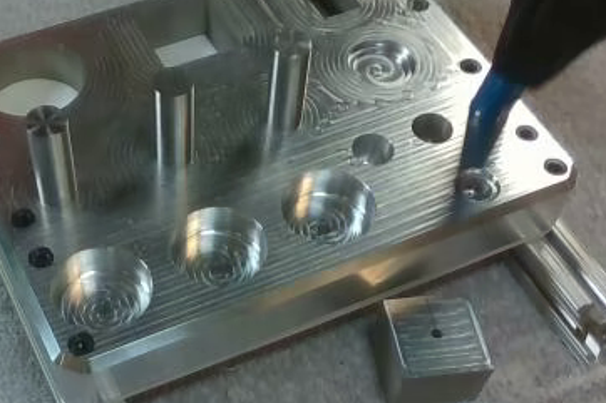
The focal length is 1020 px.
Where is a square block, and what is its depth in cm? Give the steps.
Position in the image: (431, 351)
Endpoints: (376, 355), (486, 345)
Apparent size = √((486 − 376)² + (355 − 345)²) = 110 px
Real size ≈ 4.5 cm
Depth = focal length × real size ÷ apparent size = 1020 × 4.5 ÷ 110 = 41.7 cm
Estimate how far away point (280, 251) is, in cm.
40.5
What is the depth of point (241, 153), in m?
0.432
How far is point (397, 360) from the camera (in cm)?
41.2
